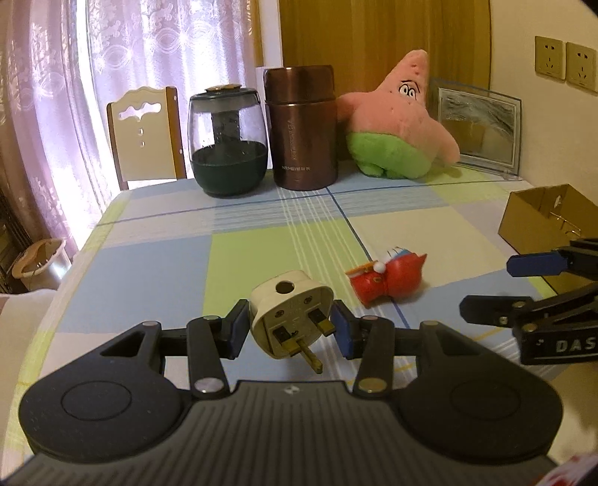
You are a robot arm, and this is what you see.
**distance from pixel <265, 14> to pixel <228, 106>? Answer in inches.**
17.4 in

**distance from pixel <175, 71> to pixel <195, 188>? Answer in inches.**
38.1 in

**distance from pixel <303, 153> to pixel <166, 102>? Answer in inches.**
29.7 in

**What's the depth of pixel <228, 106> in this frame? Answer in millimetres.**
360 mm

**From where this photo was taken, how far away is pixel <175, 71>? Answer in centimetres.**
104.5 cm

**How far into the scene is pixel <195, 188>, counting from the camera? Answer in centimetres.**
46.0 cm

